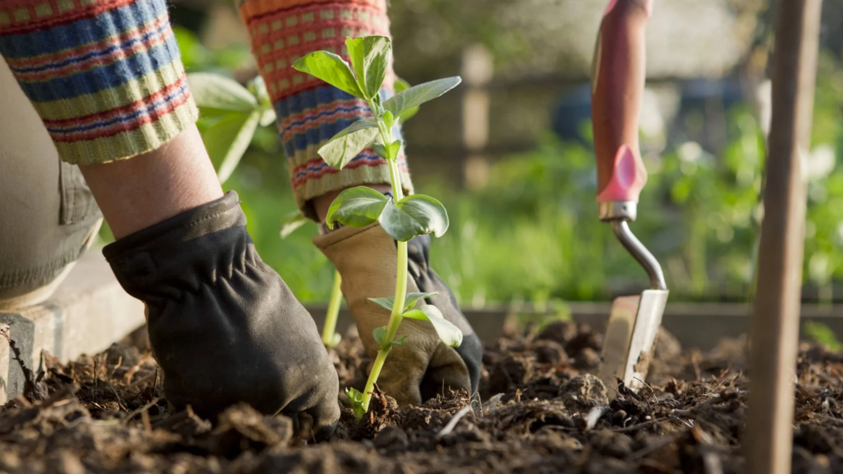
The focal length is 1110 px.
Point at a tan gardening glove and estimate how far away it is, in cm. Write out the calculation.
Location: (421, 338)
Endpoints: (346, 227), (452, 389)
Size in the image = sqrt((452 - 346)^2 + (389 - 227)^2) = 194 px
True size: about 14.1 cm
Distance from the camera = focal length * true size / size in the image = 1110 * 14.1 / 194 = 80.7 cm
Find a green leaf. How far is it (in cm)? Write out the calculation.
Location: (419, 95)
Endpoints: (386, 109), (460, 78)
Size in the image = sqrt((460 - 386)^2 + (109 - 78)^2) = 80 px
True size: about 5.2 cm
Distance from the camera = focal length * true size / size in the image = 1110 * 5.2 / 80 = 72.2 cm
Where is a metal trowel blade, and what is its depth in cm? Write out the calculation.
Location: (632, 338)
Endpoints: (610, 397), (648, 289)
Size in the image = sqrt((648 - 610)^2 + (397 - 289)^2) = 114 px
True size: about 9.0 cm
Distance from the camera = focal length * true size / size in the image = 1110 * 9.0 / 114 = 87.6 cm
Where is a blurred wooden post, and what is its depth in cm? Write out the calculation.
Location: (475, 114)
Endpoints: (475, 188), (477, 44)
Size in the image = sqrt((477 - 475)^2 + (188 - 44)^2) = 144 px
True size: about 50.5 cm
Distance from the camera = focal length * true size / size in the image = 1110 * 50.5 / 144 = 389.3 cm
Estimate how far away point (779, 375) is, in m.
0.532
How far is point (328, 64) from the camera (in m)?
0.694
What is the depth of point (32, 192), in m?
0.839
